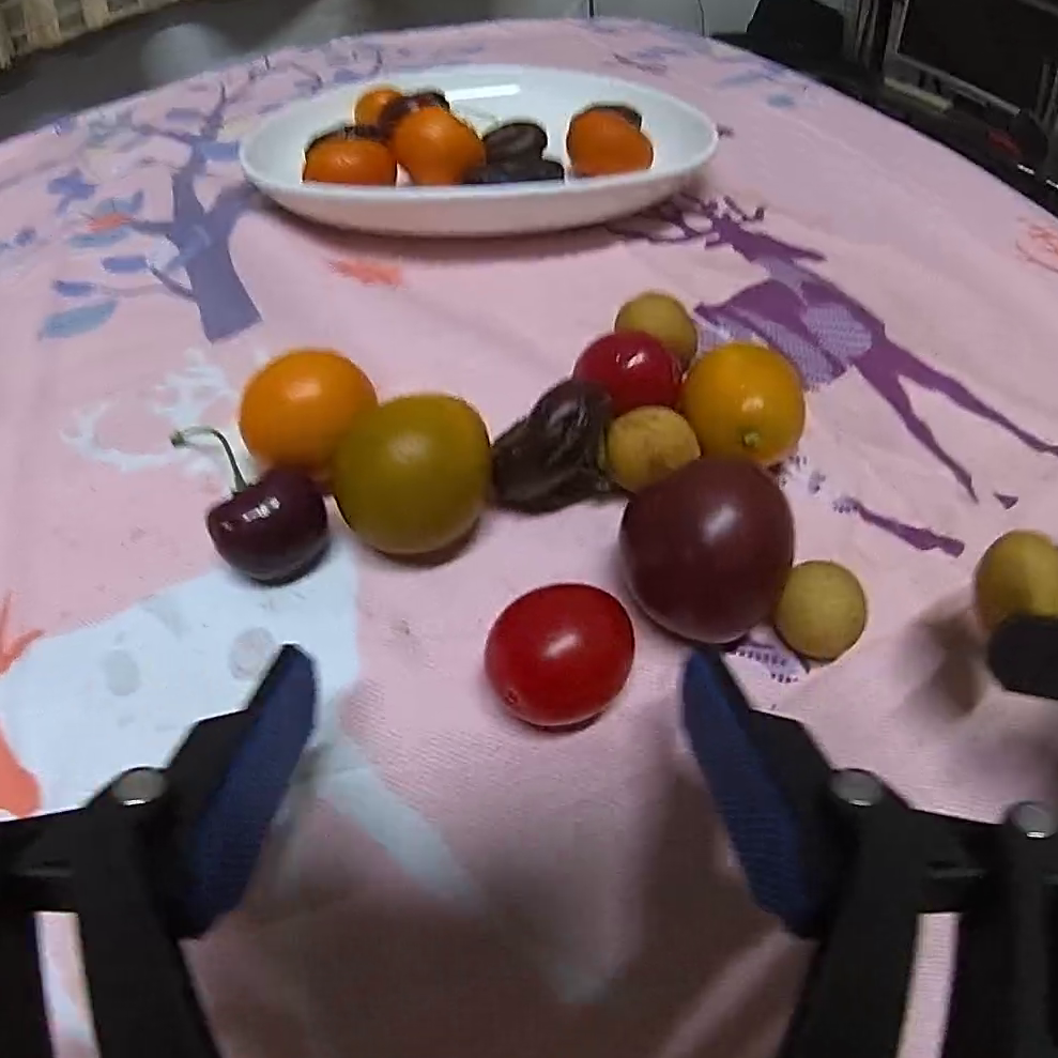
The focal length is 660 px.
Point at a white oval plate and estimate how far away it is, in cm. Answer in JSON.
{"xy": [483, 220], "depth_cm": 24.4}
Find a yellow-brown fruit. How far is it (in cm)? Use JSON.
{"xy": [1024, 579], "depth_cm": 10.3}
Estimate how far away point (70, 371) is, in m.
0.220
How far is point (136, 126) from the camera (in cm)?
42.5
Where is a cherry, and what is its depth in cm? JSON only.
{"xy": [269, 524], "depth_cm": 15.0}
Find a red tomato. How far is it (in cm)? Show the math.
Position in the image: (556, 654)
Edges: (484, 657), (633, 657)
Apparent size = 633 − 484 = 149 px
True size ≈ 3.0 cm
Distance = focal length × true size ÷ apparent size = 660 × 3.0 ÷ 149 = 13.3 cm
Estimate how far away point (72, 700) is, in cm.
13.3
